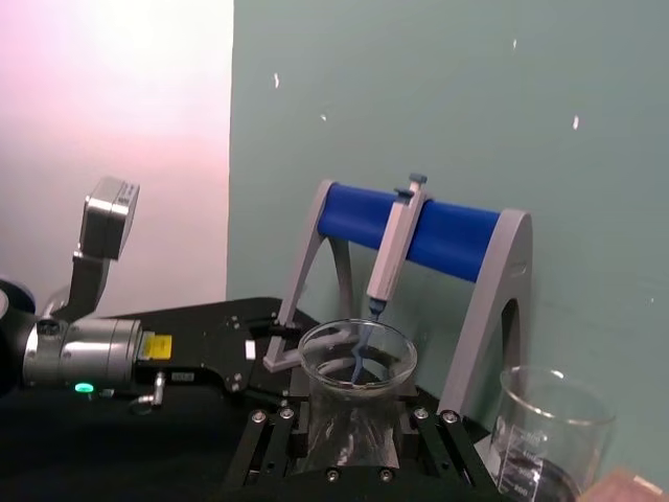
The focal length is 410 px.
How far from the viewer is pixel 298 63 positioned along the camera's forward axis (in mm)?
778

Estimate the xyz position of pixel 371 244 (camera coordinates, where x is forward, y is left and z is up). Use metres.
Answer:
(0.485, -0.047, 0.008)

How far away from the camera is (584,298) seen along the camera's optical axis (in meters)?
0.401

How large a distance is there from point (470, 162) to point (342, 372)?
1.309 ft

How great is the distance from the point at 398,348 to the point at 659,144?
33.9cm

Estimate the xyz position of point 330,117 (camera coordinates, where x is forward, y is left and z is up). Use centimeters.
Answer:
(71.0, 0.2, 23.1)

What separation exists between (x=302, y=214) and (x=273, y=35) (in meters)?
0.383

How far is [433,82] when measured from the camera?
20.86 inches

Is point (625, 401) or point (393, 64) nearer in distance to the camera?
point (625, 401)

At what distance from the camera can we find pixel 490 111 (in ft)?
1.537

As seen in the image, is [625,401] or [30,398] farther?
[30,398]

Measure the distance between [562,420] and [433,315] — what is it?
241mm

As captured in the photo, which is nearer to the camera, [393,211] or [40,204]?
[393,211]

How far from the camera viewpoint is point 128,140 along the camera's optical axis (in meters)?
0.932

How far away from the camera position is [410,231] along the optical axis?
1.400ft

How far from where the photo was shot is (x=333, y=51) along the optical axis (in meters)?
0.692

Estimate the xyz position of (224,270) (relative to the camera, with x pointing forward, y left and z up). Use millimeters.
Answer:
(1130, 295, -52)

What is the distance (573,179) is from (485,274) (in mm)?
143

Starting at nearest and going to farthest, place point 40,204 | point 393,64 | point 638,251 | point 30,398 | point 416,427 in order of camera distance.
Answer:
point 416,427
point 638,251
point 30,398
point 393,64
point 40,204

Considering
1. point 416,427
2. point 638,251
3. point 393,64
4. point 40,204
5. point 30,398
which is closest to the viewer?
point 416,427

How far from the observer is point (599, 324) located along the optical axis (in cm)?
39.3

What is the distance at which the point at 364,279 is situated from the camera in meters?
0.665

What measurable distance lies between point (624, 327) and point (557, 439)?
0.127 meters
